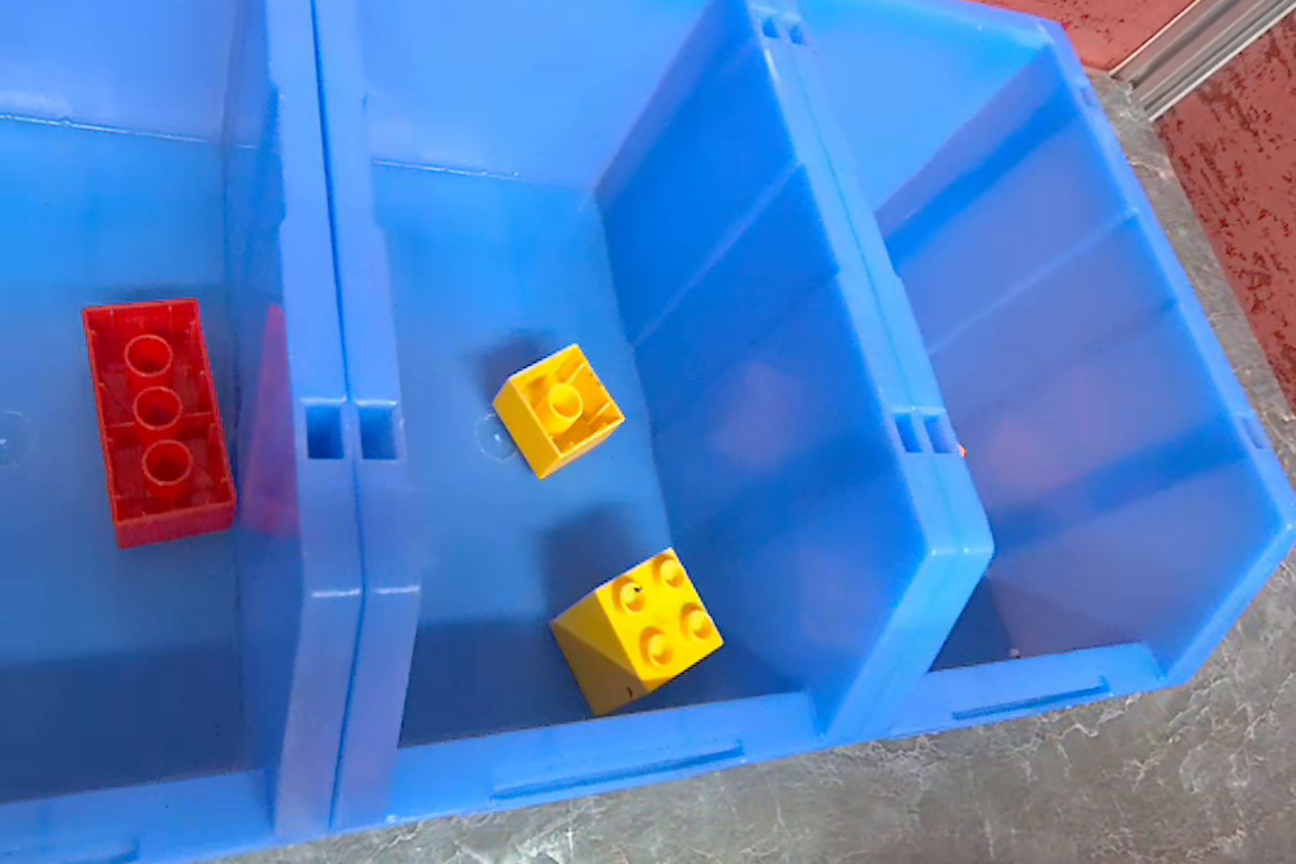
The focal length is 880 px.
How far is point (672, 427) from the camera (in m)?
0.325
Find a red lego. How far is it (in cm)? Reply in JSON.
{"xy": [168, 476], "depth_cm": 25.5}
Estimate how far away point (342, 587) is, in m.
0.162
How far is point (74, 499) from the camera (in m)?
0.255
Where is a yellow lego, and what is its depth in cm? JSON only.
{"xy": [636, 634], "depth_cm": 25.9}
